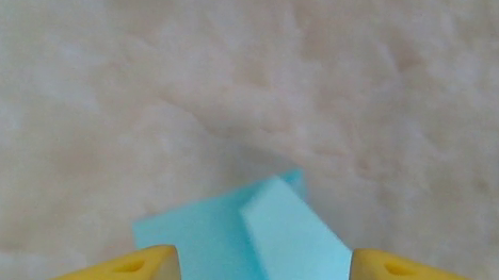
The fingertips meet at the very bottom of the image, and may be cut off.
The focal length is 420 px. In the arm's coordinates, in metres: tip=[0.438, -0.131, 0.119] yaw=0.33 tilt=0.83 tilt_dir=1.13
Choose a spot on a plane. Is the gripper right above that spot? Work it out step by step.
Plane: pixel (238, 273)
Where the gripper would land: (114, 216)
Error right in the picture ≈ 0.063 m
Error up in the picture ≈ -0.032 m
Picture right, in the arm's axes = (cos(yaw), sin(yaw)) = (cos(0.33), sin(0.33)) = (0.946, 0.324)
Picture up, in the arm's axes = (-sin(yaw), cos(yaw)) = (-0.324, 0.946)
Move = error right * picture right + error up * picture up = 0.063 * (0.946, 0.324) + (-0.032) * (-0.324, 0.946) = (0.070, -0.010) m
Target = tip + move = (0.438, -0.131) + (0.070, -0.010) = (0.508, -0.141) m
Distance to move = sqrt(0.070^2 + (-0.010)^2) = 0.071 m
Lined up (within 0.02 m)? 0.071 >= 0.02, so no
